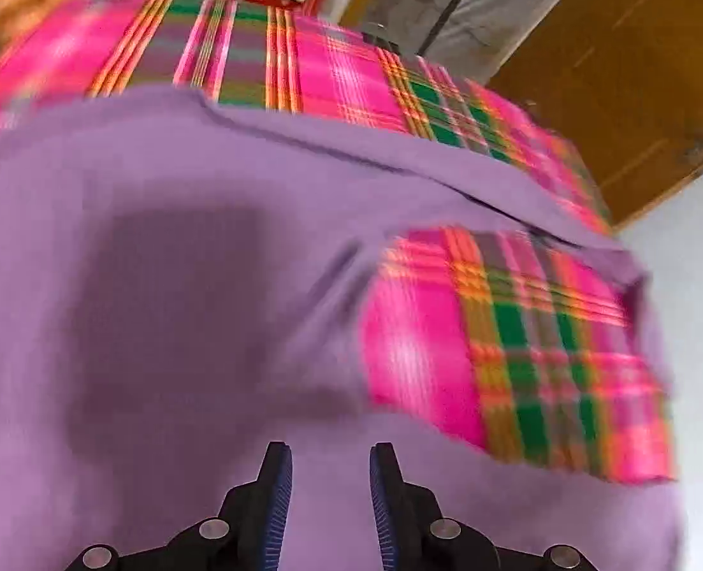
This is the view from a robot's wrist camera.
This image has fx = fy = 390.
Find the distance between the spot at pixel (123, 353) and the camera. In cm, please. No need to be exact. 15 centimeters
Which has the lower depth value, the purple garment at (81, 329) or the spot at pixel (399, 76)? the purple garment at (81, 329)
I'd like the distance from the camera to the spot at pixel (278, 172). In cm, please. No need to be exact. 22 centimeters
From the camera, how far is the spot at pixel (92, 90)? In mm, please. 219 millimeters
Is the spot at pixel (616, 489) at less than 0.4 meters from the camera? yep
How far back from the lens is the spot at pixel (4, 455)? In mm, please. 103 millimeters
